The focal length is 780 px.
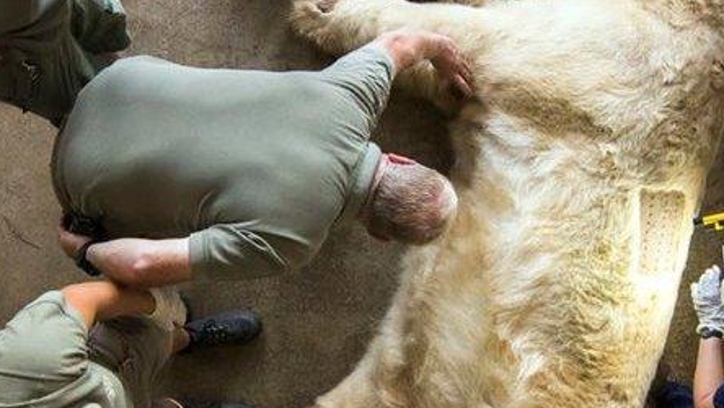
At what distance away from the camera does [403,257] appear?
3.38 m

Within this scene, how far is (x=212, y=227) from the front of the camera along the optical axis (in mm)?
2244

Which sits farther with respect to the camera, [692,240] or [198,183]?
[692,240]

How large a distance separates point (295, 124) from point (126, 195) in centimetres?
54

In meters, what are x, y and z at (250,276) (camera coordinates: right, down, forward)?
(-0.31, 0.20, 2.24)

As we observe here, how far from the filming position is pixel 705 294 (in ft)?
10.0

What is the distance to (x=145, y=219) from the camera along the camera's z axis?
2.42 metres

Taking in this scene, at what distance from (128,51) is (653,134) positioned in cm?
230

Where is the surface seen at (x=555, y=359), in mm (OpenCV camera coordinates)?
(680, 546, 2682)

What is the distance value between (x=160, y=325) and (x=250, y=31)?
4.73ft

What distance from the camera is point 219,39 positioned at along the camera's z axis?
3.62 metres

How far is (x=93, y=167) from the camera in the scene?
2.37m

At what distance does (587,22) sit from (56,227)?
2.44 meters

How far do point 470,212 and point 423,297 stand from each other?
0.36 meters

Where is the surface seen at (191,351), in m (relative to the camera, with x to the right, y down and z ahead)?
(-0.75, 0.66, 3.57)

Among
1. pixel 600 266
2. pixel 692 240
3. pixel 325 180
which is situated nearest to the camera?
pixel 325 180

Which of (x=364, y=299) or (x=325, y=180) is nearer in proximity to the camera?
(x=325, y=180)

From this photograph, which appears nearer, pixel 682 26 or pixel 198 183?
pixel 198 183

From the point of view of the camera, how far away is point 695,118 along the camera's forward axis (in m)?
2.87

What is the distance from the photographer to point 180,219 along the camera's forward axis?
2.38m

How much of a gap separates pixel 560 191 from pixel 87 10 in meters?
1.75

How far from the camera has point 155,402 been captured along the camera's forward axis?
10.3 feet

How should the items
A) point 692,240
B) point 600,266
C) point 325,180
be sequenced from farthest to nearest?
point 692,240 > point 600,266 > point 325,180
